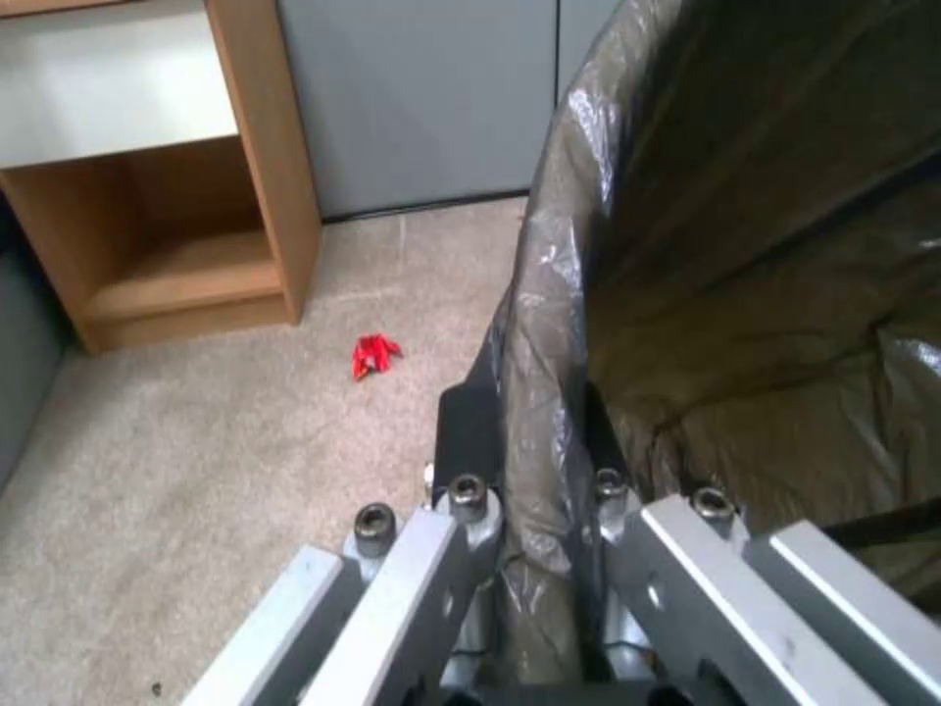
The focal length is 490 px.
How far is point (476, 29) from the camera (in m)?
1.039
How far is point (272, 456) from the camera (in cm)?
72.9
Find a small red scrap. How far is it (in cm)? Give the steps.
Location: (373, 349)
Edges: (353, 361), (397, 345)
Size in pixels = sqrt((397 - 353)**2 + (361 - 345)**2) = 47 px
True size ~ 8.0 cm
Distance from the camera = focal length * true size / size in pixels = 490 * 8.0 / 47 = 83.4 cm
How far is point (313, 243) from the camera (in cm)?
109.4
